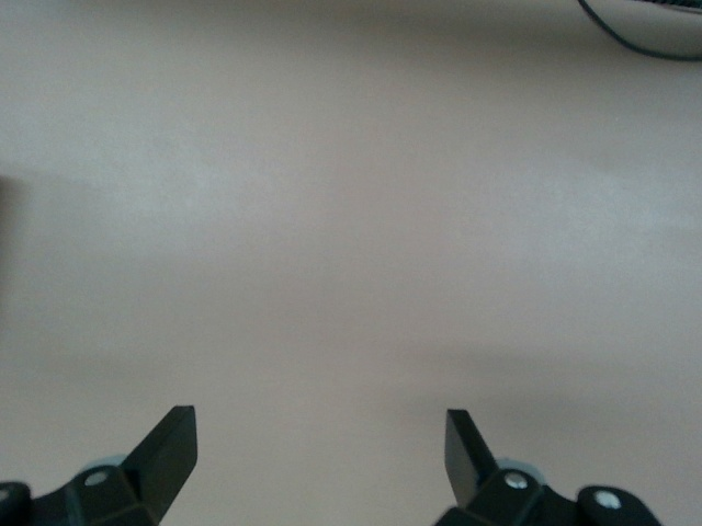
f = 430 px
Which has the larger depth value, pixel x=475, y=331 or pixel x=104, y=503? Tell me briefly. Pixel x=475, y=331, it's more distant.
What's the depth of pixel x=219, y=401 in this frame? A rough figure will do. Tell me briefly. I'd estimate 55 cm.
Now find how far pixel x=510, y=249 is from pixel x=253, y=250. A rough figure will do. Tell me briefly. Just about 33 cm.
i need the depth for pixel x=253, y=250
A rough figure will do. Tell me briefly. 54 cm or so.
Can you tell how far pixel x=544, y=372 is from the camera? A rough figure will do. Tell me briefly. I'd estimate 56 cm.
